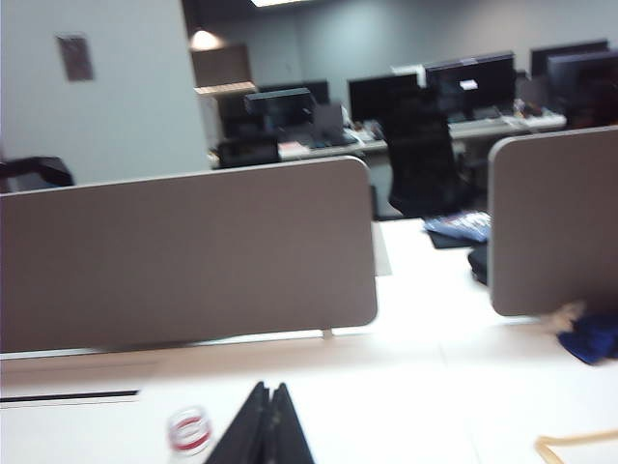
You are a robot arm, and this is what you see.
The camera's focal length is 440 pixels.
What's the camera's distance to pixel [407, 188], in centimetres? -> It's about 290.9 cm away.
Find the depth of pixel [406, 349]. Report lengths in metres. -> The camera is 0.786 m from pixel [406, 349].
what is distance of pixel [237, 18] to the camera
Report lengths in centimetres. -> It's 606.1 cm away.
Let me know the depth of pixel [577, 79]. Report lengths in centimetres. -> 379.7 cm, roughly.
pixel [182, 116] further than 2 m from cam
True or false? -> true
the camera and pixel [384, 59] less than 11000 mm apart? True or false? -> true
